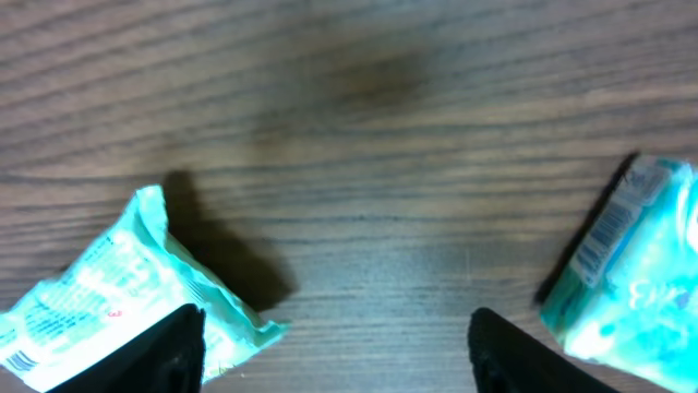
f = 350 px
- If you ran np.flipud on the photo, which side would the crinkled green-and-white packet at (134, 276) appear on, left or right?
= left
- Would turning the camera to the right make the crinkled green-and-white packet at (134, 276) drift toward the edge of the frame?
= yes
